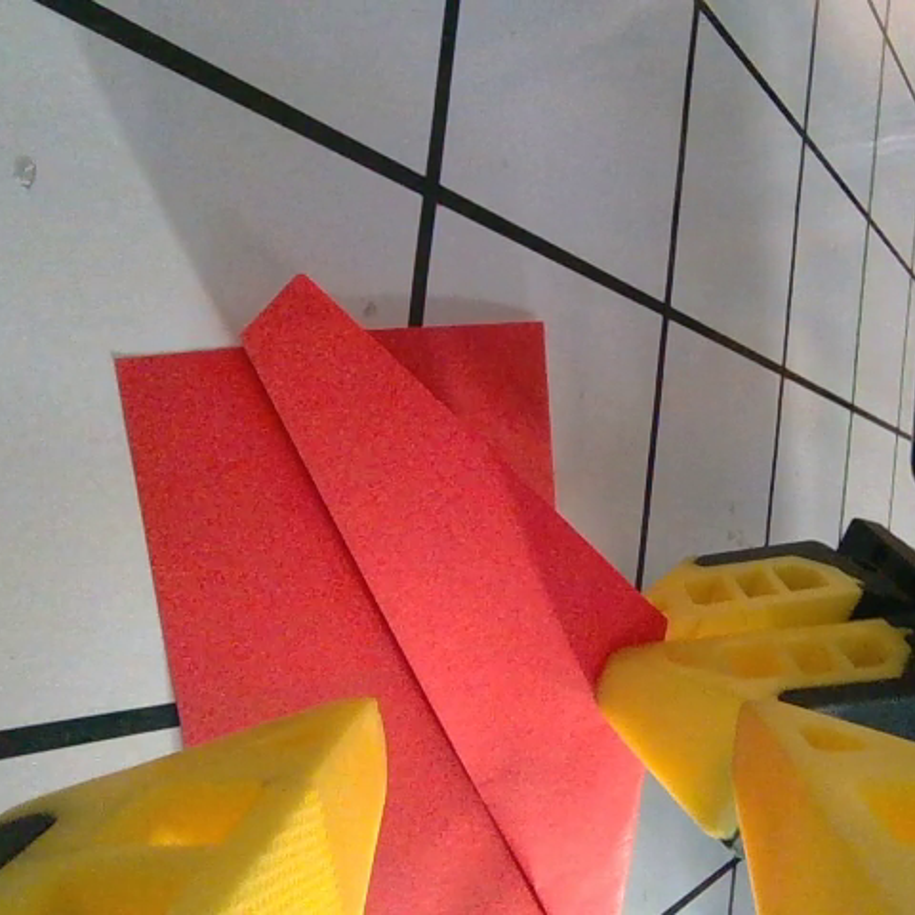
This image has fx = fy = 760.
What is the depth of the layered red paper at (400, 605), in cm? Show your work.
Real span: about 8.1 cm
Edge pixels: (169, 647), (608, 568)
Span in the image = sqrt((608 - 169)^2 + (647 - 568)^2) = 446 px
Depth = focal length * real span / span in the image = 760 * 8.1 / 446 = 13.8 cm
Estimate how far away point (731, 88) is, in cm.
25.8
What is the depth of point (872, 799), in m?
0.069
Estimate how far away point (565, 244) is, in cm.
19.0
